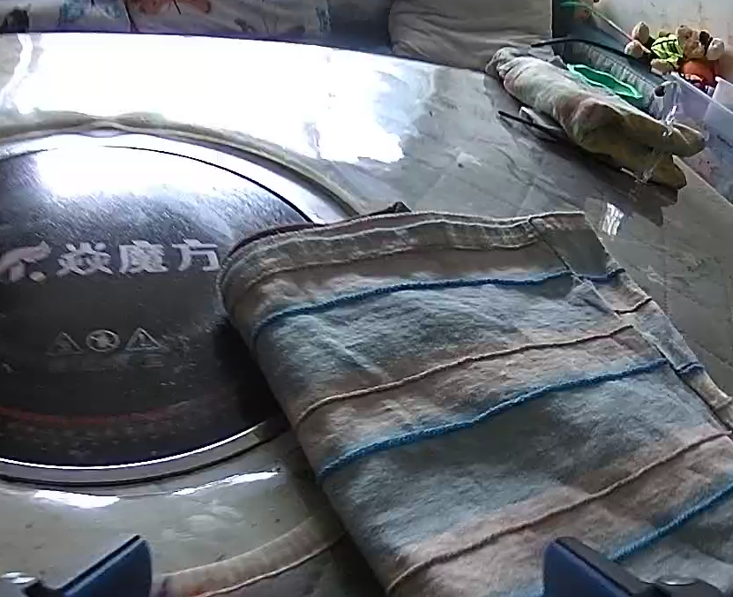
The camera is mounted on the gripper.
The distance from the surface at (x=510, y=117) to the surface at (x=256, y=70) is 22.8 cm.
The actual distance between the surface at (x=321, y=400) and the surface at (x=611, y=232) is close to 30.8 cm.
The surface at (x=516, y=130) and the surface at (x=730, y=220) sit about 23.3 cm from each other.
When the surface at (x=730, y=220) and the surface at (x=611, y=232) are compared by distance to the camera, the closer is the surface at (x=611, y=232).
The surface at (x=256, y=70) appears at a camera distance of 51.0 cm.
